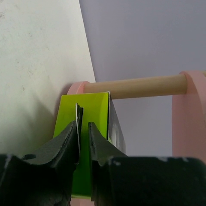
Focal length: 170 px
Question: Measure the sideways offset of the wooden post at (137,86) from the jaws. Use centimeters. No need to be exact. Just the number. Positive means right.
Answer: 8

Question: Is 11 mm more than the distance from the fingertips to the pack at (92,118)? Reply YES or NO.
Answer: NO

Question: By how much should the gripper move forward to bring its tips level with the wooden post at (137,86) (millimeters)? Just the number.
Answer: 99

